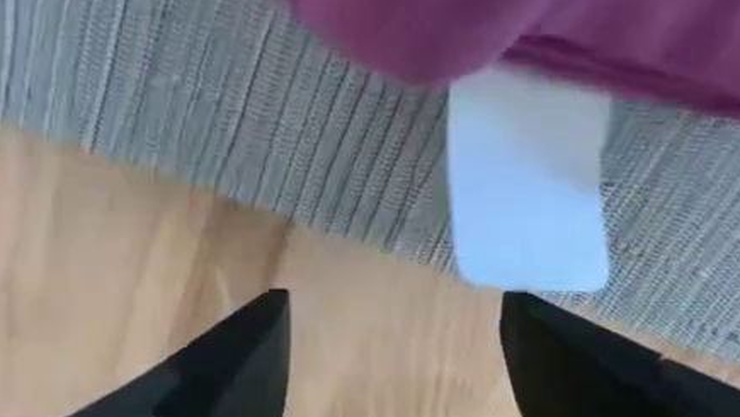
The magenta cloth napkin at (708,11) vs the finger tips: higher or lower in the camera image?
higher
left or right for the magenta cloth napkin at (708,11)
right
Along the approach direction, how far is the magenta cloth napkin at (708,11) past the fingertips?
0.013 metres
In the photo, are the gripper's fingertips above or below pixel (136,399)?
above
